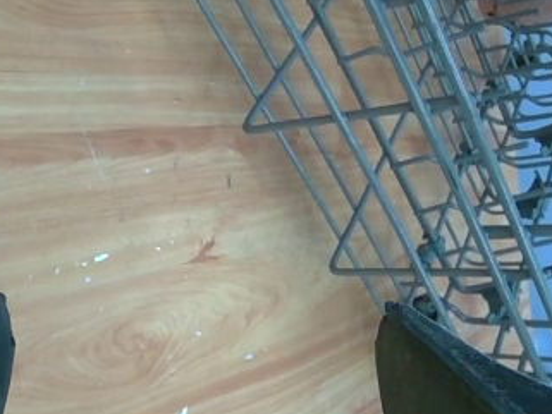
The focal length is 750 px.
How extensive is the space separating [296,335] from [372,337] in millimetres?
94

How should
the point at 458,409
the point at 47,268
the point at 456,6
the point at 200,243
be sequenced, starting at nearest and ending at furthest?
the point at 458,409, the point at 47,268, the point at 200,243, the point at 456,6

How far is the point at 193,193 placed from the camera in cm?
40.5

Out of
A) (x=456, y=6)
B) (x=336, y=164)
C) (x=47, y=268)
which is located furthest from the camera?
(x=456, y=6)

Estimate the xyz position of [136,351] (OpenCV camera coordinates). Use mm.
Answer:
(-70, 72, 363)

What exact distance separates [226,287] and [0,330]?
288 millimetres

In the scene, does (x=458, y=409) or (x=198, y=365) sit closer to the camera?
(x=458, y=409)

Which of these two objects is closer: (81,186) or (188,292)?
(81,186)

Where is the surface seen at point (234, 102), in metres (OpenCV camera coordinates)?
(-0.026, -0.061, 0.439)

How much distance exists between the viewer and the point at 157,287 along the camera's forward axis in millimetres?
377

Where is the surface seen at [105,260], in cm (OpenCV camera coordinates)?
(-8.3, 2.6, 35.1)

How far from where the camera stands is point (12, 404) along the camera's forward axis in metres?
0.304

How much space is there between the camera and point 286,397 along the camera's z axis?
0.460 metres

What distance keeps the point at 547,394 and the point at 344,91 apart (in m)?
0.451

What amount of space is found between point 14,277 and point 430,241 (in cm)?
34.0

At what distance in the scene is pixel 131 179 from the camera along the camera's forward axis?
0.369 meters

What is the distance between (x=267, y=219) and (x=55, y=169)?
0.522ft

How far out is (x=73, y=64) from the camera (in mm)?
343

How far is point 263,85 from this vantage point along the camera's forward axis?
0.465 m

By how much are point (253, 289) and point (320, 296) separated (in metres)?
0.072

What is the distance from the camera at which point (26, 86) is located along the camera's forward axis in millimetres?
320

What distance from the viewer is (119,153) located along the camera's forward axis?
0.363m

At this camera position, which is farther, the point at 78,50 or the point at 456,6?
the point at 456,6
